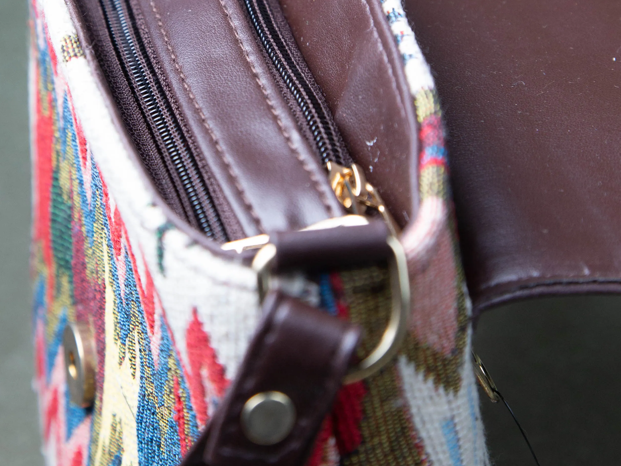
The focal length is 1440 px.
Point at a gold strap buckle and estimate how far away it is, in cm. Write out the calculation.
Pixel: (394, 316)
Endpoints: (262, 248), (406, 331)
Size in the image = sqrt((406 - 262)^2 + (331 - 248)^2) = 166 px
Actual size ≈ 3.0 cm
Distance = focal length * actual size / size in the image = 1440 * 3.0 / 166 = 26.0 cm
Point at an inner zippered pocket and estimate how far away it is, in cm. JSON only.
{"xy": [192, 33], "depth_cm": 32.2}
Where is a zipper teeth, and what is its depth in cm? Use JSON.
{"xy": [131, 47], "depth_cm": 32.7}
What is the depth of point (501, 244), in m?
0.301
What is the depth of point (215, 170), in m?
0.295
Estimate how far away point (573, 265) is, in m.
0.300
